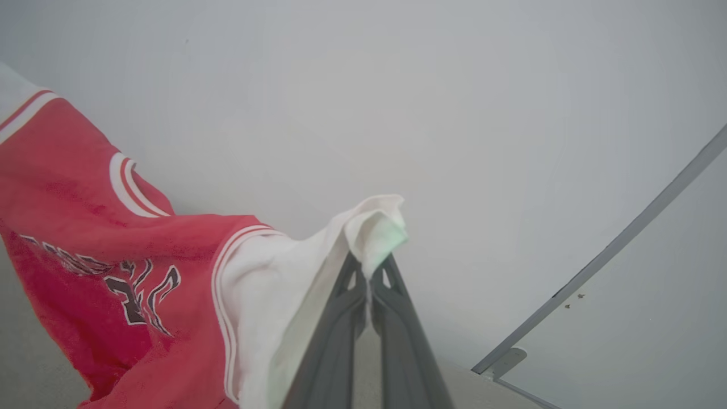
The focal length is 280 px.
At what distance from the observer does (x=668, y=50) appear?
288 mm

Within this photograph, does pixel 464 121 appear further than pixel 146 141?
No

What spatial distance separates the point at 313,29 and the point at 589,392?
3.227 feet

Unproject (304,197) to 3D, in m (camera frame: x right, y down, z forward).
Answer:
(-0.115, -0.013, 0.562)

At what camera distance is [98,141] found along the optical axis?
22.5cm

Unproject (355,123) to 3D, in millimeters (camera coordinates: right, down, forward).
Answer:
(-11, -130, 452)

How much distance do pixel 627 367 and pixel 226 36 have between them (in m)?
1.031

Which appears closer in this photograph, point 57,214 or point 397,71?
point 57,214

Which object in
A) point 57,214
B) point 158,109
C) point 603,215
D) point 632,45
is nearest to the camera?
point 57,214

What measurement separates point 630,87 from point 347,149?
38.2cm

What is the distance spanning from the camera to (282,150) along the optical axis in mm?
522

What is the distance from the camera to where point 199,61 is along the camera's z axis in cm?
48.3

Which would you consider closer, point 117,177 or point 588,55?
point 117,177

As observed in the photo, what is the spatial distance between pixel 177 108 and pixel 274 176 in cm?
23.6

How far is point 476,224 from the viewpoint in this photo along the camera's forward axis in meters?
0.475

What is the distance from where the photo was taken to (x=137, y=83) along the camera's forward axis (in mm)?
550

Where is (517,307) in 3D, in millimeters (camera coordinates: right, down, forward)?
(300, 199, 537)

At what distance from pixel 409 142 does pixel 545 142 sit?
0.186 metres

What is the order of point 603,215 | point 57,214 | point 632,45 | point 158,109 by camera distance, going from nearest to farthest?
point 57,214, point 632,45, point 603,215, point 158,109

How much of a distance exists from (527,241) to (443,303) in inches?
8.71

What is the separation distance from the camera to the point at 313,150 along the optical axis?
0.502 metres

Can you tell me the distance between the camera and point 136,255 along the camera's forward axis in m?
0.196

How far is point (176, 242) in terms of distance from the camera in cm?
18.5
